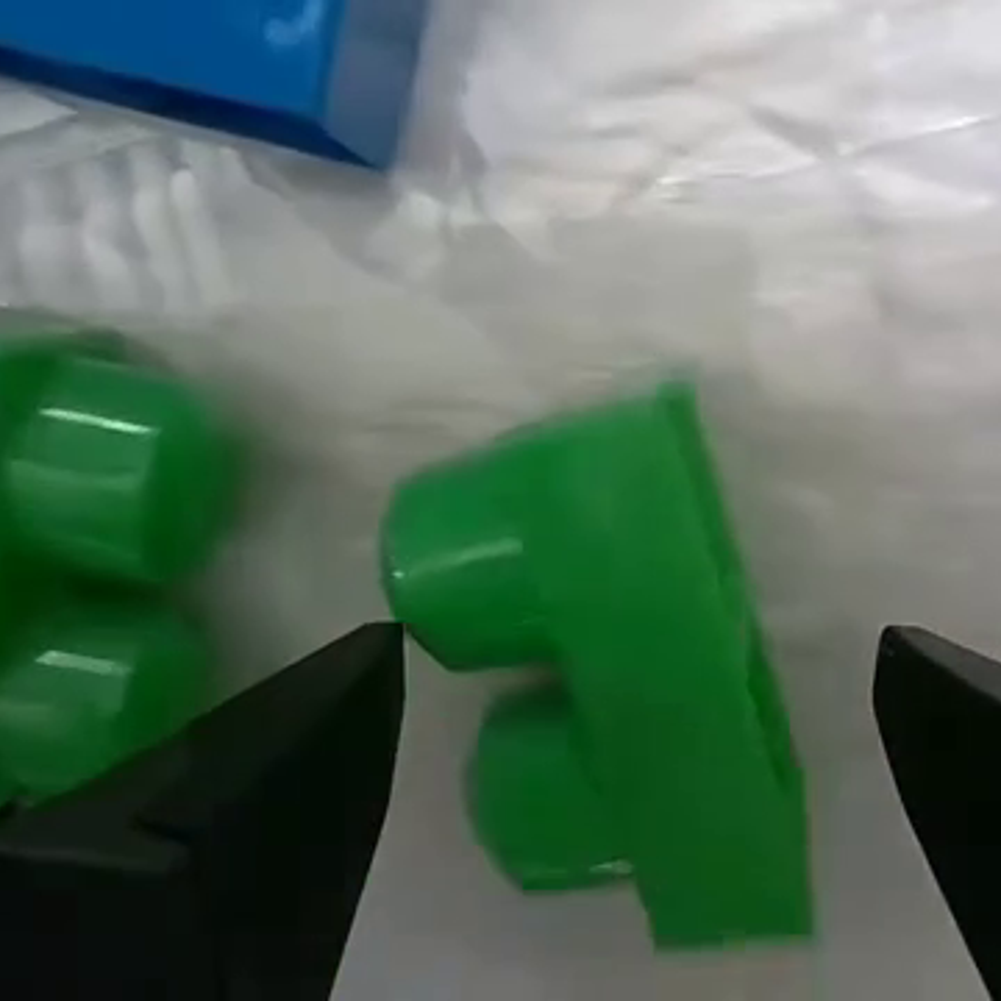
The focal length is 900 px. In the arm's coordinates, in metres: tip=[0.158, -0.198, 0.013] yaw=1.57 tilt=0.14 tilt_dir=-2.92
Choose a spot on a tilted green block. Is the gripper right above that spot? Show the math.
Tilted green block: at (604, 682)
Where the gripper would land: (614, 667)
Offset right in the image ≈ -0.001 m
Offset up in the image ≈ 0.002 m
Image right, in the arm's axes = (cos(yaw), sin(yaw)) = (cos(1.57), sin(1.57)) = (0.001, 1.000)
Image up, in the arm's axes = (-sin(yaw), cos(yaw)) = (-1.000, 0.001)
Move = offset right × image right + offset up × image up = -0.001 × (0.001, 1.000) + 0.002 × (-1.000, 0.001) = (-0.002, -0.001) m
Target = tip + move = (0.158, -0.198) + (-0.002, -0.001) = (0.156, -0.199) m
Distance to move = √((-0.002)² + (-0.001)²) = 0.002 m
Lined up (within 0.02 m)? 0.002 < 0.02, so yes
